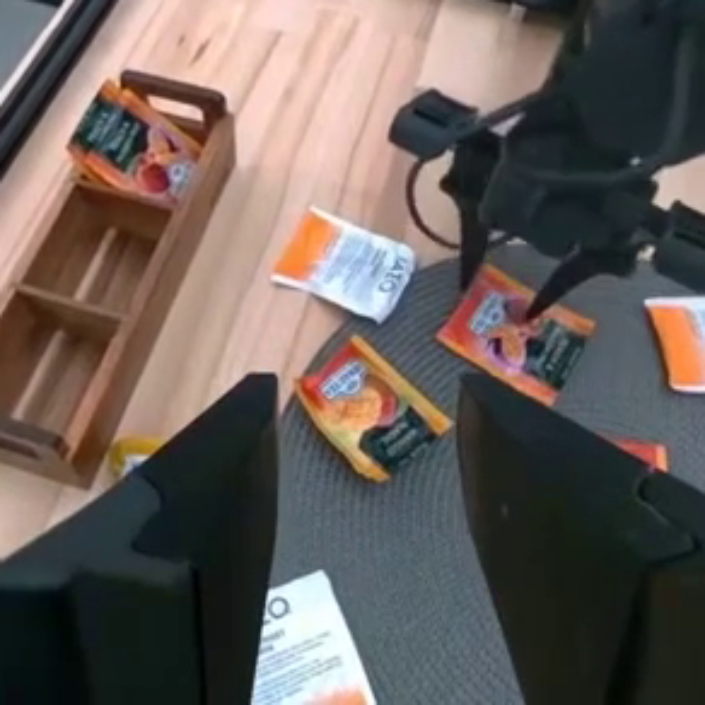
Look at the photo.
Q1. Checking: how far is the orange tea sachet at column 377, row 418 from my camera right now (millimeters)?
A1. Roughly 433mm from the viewpoint.

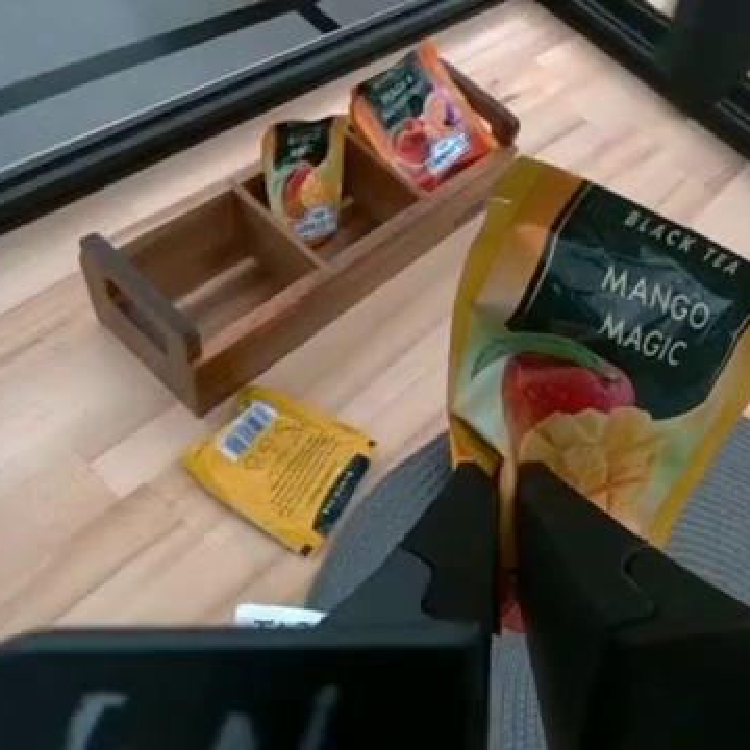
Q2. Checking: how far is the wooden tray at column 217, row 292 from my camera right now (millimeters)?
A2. Roughly 353mm from the viewpoint.

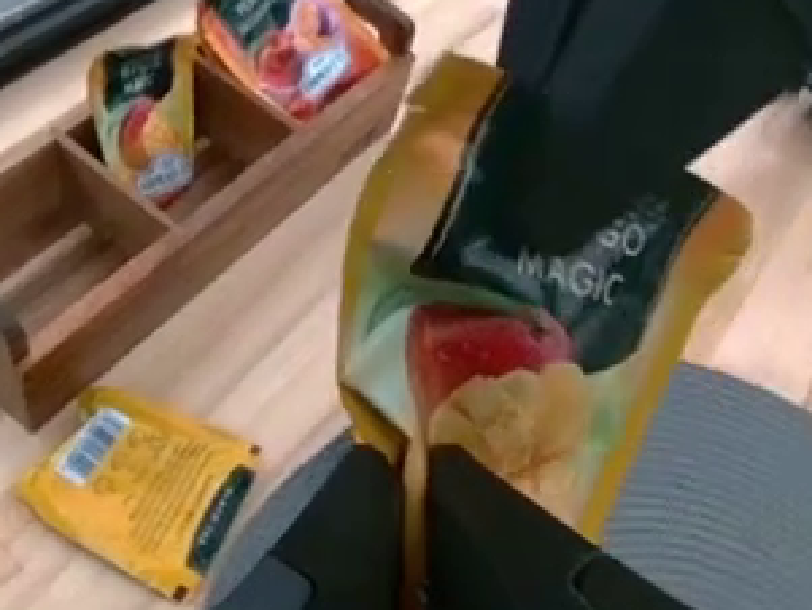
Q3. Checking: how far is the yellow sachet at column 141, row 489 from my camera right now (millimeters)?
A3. Roughly 319mm from the viewpoint.

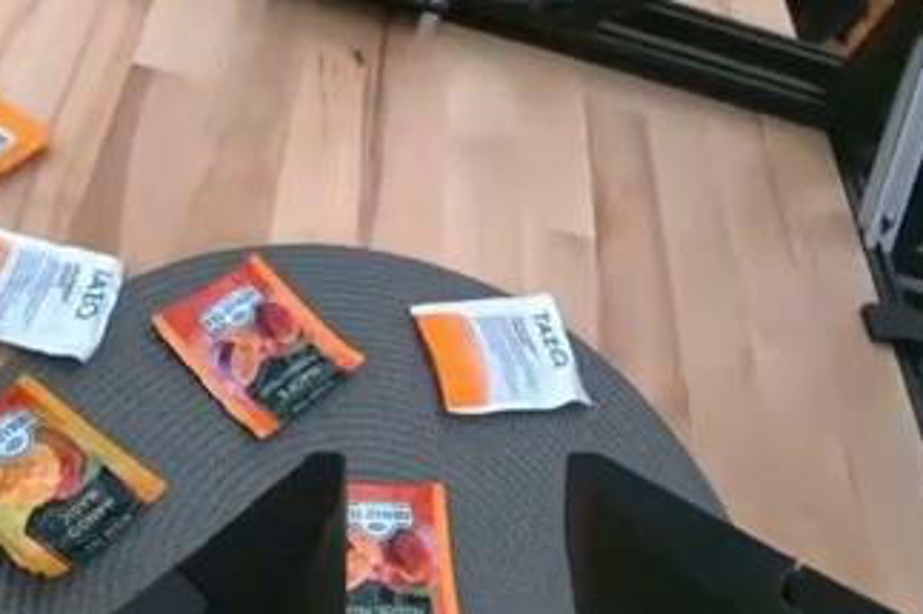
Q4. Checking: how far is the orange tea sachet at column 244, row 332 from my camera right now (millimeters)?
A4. Roughly 427mm from the viewpoint.

